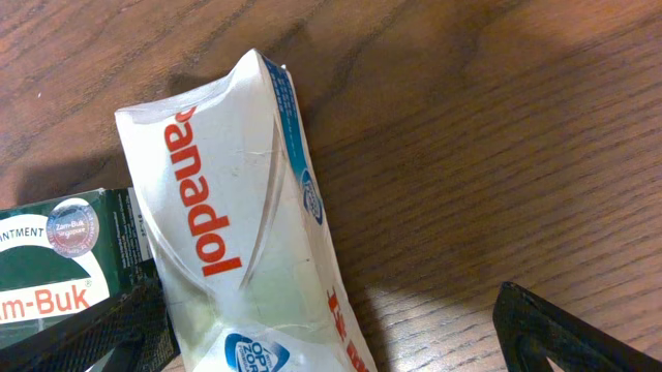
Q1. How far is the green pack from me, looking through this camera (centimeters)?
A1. Approximately 9.9 centimeters

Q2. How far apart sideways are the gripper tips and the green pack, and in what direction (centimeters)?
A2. Left by 7.6 centimeters

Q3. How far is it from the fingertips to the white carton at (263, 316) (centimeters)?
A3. Approximately 1.8 centimeters

